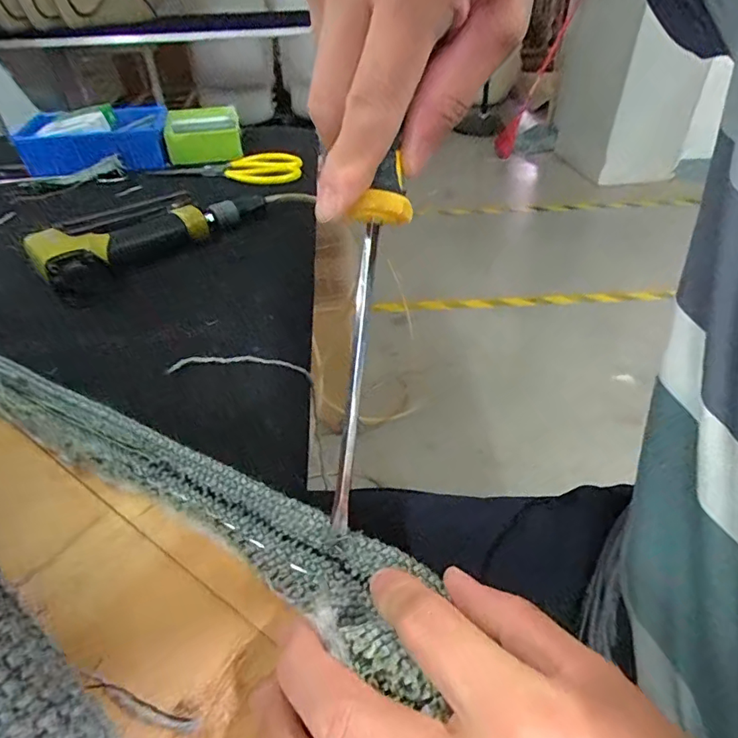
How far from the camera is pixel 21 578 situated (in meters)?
0.220

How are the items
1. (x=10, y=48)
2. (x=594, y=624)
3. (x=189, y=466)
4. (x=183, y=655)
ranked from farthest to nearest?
1. (x=10, y=48)
2. (x=594, y=624)
3. (x=189, y=466)
4. (x=183, y=655)

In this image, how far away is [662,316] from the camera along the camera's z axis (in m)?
1.646

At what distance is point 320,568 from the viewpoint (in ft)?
0.726

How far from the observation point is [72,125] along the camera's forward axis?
0.673m

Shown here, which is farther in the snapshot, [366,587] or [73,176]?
[73,176]

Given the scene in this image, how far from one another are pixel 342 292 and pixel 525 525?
710 millimetres

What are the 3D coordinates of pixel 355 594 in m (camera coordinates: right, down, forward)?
(-0.006, 0.097, 0.214)

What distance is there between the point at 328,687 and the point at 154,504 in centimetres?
13.6

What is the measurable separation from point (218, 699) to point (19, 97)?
2.338 m

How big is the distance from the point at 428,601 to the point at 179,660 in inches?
4.17

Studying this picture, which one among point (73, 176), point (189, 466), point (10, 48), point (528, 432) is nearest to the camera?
point (189, 466)

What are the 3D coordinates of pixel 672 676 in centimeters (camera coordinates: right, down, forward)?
(17.4, 17.6, 28.6)

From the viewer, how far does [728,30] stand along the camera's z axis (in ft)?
0.861

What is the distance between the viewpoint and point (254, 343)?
2.152 ft

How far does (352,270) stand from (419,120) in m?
0.882

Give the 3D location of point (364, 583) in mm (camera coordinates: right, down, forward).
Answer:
(-2, 93, 215)

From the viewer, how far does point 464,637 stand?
0.156 metres

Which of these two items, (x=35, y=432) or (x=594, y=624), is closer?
(x=35, y=432)

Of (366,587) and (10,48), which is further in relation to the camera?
(10,48)

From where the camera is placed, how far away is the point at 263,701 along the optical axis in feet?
0.572

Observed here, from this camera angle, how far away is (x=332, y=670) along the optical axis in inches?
6.43

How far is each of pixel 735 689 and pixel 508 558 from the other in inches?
8.12
